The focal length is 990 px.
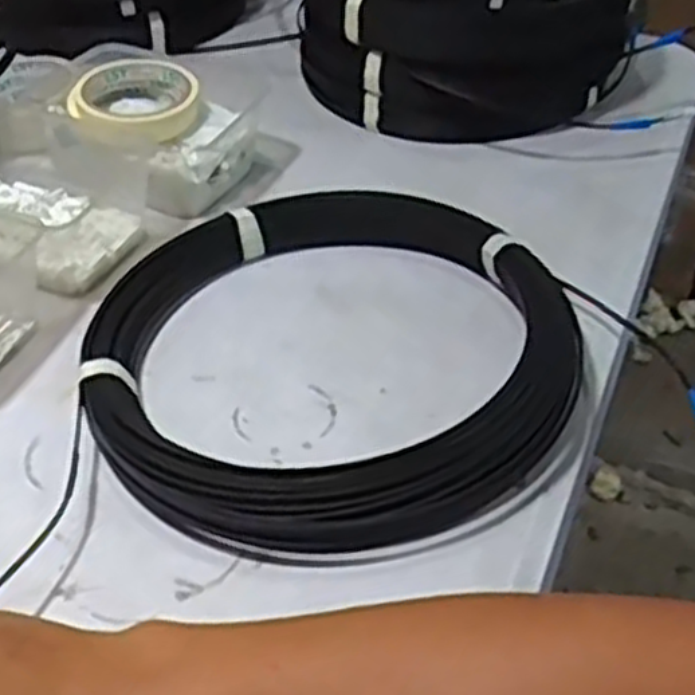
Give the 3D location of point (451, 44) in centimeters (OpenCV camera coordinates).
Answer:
(7.9, -23.2, 74.7)

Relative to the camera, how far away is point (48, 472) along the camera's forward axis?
0.541m

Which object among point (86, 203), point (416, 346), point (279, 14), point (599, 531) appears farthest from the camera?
point (599, 531)

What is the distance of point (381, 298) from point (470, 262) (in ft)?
0.215

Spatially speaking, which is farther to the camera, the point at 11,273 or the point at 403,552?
the point at 11,273

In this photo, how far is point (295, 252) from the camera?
27.08 inches

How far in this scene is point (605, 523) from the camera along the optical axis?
1434 millimetres

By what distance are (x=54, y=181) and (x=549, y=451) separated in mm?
468

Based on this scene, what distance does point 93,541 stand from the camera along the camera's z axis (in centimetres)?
51.0

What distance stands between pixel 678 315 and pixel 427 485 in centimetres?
135.5

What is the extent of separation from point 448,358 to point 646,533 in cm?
92.5

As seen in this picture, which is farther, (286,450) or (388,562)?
(286,450)

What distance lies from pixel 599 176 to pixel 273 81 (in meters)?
0.313

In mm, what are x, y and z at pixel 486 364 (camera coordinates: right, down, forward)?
(83, 10, 599)

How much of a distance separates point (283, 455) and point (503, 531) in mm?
125

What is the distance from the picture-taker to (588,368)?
0.594 meters

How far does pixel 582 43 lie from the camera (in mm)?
783

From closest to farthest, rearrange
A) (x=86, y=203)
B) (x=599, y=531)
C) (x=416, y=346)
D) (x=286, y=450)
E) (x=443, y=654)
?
(x=443, y=654) < (x=286, y=450) < (x=416, y=346) < (x=86, y=203) < (x=599, y=531)

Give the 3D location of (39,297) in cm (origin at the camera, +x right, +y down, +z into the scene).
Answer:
(-20.9, -3.4, 66.1)

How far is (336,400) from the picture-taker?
581 mm

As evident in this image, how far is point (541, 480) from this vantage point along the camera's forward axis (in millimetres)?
525

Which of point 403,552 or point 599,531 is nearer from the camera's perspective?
point 403,552

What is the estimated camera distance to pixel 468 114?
0.771m
